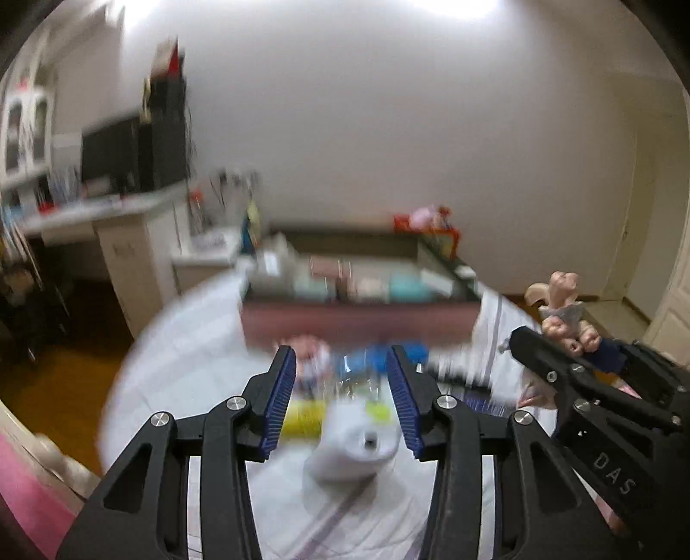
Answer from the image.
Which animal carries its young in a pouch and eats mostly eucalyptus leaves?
The koala.

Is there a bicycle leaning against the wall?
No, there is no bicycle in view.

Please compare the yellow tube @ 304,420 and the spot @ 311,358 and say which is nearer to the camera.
The yellow tube

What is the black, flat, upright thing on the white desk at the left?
It looks like a computer monitor.

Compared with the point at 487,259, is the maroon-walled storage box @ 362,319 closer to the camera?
Yes

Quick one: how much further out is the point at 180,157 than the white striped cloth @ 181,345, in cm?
Roughly 78.3 cm

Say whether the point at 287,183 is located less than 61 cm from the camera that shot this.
No

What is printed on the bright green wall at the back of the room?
The wall is pale and plain, not green.

